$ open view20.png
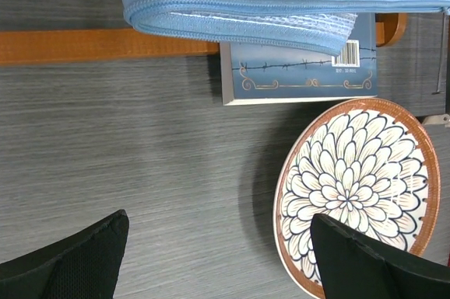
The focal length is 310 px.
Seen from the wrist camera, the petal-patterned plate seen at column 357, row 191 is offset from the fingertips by 0.142 metres right.
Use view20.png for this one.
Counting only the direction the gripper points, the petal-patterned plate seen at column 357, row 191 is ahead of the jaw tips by 0.119 metres.
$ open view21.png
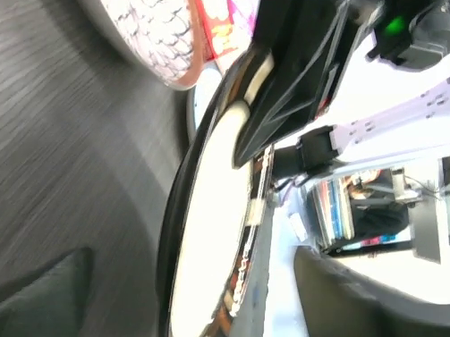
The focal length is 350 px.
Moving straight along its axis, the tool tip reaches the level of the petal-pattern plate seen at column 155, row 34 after 0.265 metres.
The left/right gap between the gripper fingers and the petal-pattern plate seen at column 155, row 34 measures 0.042 metres left.
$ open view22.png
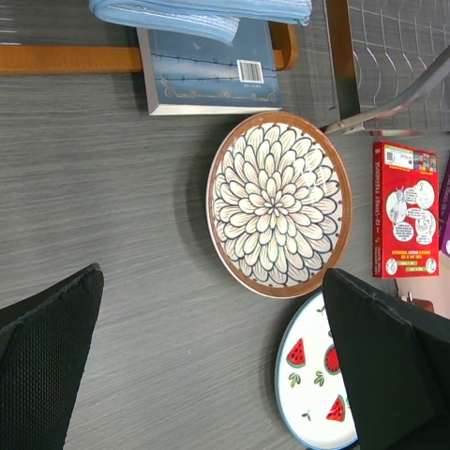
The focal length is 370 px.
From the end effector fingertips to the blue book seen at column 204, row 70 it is 0.262 metres.
